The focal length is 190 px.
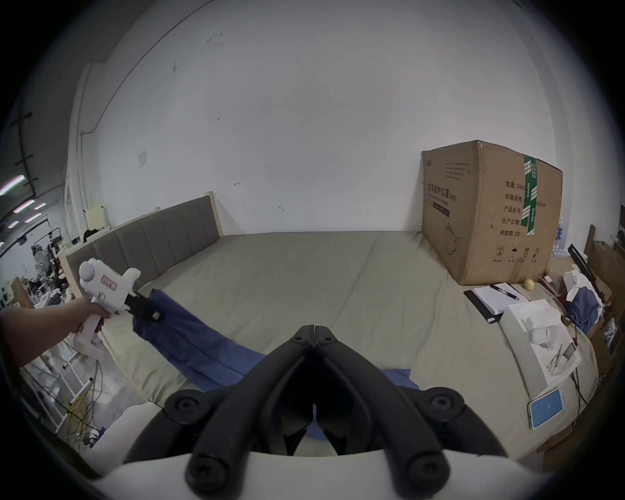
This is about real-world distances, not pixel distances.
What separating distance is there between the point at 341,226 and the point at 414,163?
2.015ft

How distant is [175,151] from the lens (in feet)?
4.053

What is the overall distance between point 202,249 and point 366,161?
4.128 feet

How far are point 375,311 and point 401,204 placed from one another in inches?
31.26

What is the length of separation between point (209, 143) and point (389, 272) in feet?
4.950

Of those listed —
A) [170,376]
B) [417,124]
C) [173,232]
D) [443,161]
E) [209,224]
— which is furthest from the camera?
[209,224]

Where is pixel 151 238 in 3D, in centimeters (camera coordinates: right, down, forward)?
(-92.8, -6.7, 80.7)

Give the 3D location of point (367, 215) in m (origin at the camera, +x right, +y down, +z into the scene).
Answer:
(0.346, -0.221, 1.111)

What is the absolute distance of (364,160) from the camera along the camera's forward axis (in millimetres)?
979

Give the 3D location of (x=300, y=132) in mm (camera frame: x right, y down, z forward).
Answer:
(-74, -726, 993)

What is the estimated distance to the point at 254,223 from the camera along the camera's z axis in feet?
4.401

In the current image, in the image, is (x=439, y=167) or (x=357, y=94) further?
(x=357, y=94)

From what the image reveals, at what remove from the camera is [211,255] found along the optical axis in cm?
103.7

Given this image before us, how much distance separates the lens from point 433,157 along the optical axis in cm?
72.1

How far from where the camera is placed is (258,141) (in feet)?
3.513

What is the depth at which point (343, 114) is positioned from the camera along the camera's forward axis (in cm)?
88.6

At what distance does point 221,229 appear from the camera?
143.8 cm

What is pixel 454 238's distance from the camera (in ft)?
1.918

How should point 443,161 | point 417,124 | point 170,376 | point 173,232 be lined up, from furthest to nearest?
point 173,232 → point 417,124 → point 443,161 → point 170,376

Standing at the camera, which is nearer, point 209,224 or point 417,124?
point 417,124

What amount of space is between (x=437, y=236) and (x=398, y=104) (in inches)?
30.77

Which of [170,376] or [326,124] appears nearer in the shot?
[170,376]

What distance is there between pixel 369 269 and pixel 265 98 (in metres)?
1.223
